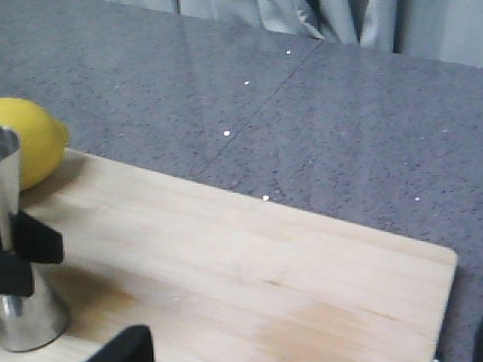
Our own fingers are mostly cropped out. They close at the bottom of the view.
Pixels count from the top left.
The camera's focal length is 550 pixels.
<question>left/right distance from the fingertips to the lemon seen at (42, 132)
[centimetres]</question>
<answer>About 18.8 cm left.</answer>
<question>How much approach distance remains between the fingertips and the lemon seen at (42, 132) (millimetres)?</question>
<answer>Approx. 280 mm.</answer>
